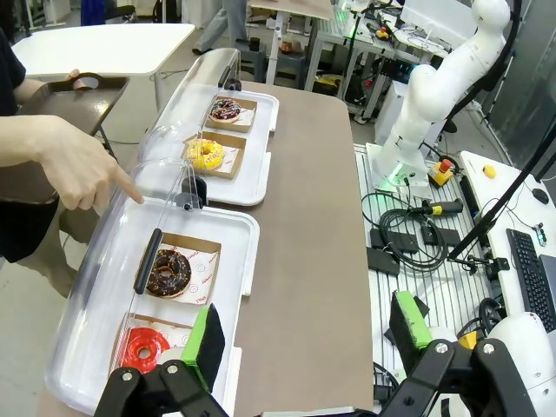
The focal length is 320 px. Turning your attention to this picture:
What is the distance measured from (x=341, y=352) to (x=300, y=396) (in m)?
0.114

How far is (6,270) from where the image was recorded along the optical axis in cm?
127.0

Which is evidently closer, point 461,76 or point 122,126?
point 461,76

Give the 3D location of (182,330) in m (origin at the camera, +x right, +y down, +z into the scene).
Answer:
(-0.158, 0.198, 0.491)

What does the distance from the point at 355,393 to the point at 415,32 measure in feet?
8.327

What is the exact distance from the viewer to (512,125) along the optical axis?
268.6 cm

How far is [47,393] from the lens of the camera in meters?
0.377

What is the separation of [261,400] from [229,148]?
23.23 inches

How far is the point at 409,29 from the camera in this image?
205.8cm

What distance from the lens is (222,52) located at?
2.581 ft

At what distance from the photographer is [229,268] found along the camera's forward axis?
1.946 ft

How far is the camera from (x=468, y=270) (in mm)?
815

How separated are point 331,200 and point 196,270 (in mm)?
361

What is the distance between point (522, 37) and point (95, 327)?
164.06 inches

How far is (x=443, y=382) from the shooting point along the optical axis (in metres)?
0.085

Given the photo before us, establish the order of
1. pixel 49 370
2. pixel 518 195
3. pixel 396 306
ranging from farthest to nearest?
pixel 518 195 → pixel 49 370 → pixel 396 306

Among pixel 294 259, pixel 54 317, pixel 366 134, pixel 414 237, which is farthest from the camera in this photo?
pixel 366 134

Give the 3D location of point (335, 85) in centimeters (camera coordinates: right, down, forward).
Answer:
(50.1, -108.6, 251.6)

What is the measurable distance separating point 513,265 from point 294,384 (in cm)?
81.8

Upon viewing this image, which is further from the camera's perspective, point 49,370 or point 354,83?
point 354,83

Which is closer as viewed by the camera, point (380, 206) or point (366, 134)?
point (380, 206)

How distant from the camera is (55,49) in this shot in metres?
1.191

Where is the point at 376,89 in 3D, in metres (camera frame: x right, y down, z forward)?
(0.823, -1.017, 2.389)
